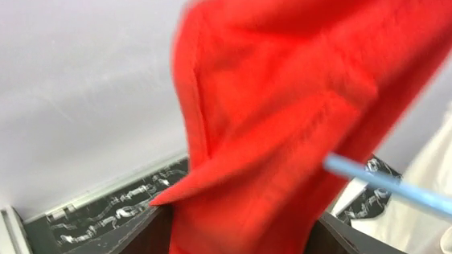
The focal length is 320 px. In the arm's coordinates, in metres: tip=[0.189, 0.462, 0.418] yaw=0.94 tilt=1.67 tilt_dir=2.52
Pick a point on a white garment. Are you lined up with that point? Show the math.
White garment: at (446, 168)
Where the gripper would land if lowered vertically: (231, 206)
Offset right in the image ≈ 0.290 m
Offset up in the image ≈ 0.198 m
Image right, in the arm's axes = (cos(yaw), sin(yaw)) = (cos(0.94), sin(0.94)) = (0.590, 0.808)
Image up, in the arm's axes = (-sin(yaw), cos(yaw)) = (-0.808, 0.590)
Move = offset right × image right + offset up × image up = 0.290 × (0.590, 0.808) + 0.198 × (-0.808, 0.590) = (0.011, 0.351) m
Target = tip + move = (0.189, 0.462) + (0.011, 0.351) = (0.200, 0.813) m
Distance to move = √(0.011² + 0.351²) = 0.351 m
Lined up (within 0.02 m)? 0.351 ≥ 0.02, so no
